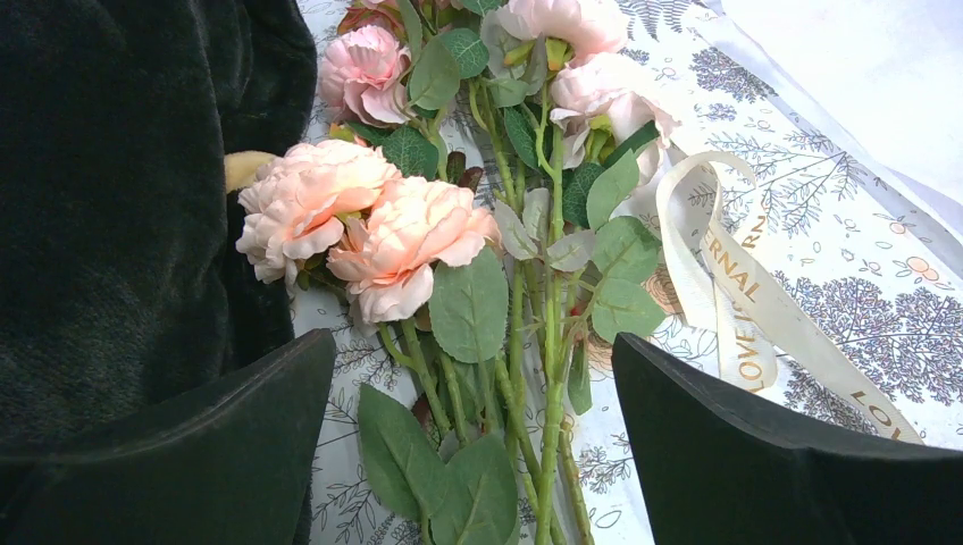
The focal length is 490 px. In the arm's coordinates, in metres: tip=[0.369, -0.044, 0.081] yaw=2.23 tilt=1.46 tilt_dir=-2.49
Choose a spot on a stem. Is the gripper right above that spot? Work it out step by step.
Stem: pixel (440, 414)
Going straight down, the gripper lands at: (474, 396)
Error right in the picture ~ -0.013 m
Error up in the picture ~ -0.006 m
Picture right, in the arm's axes = (cos(yaw), sin(yaw)) = (cos(2.23), sin(2.23)) = (-0.612, 0.790)
Picture up, in the arm's axes = (-sin(yaw), cos(yaw)) = (-0.790, -0.612)
Move = error right * picture right + error up * picture up = -0.013 * (-0.612, 0.790) + (-0.006) * (-0.790, -0.612) = (0.013, -0.007) m
Goal = tip + move = (0.369, -0.044) + (0.013, -0.007) = (0.382, -0.051) m
Distance to move = sqrt(0.013**2 + (-0.007)**2) = 0.015 m
Lined up (within 0.02 m)? 0.015 < 0.02, so yes
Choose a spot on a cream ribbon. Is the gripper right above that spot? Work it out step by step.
Cream ribbon: pixel (756, 311)
Going straight down, the gripper lands at: (474, 396)
Error right in the picture ~ 0.134 m
Error up in the picture ~ 0.046 m
Picture right, in the arm's axes = (cos(yaw), sin(yaw)) = (cos(2.23), sin(2.23)) = (-0.612, 0.790)
Picture up, in the arm's axes = (-sin(yaw), cos(yaw)) = (-0.790, -0.612)
Move = error right * picture right + error up * picture up = 0.134 * (-0.612, 0.790) + 0.046 * (-0.790, -0.612) = (-0.118, 0.078) m
Goal = tip + move = (0.369, -0.044) + (-0.118, 0.078) = (0.251, 0.034) m
Distance to move = sqrt((-0.118)**2 + 0.078**2) = 0.141 m
Lined up (within 0.02 m)? 0.141 >= 0.02, so no
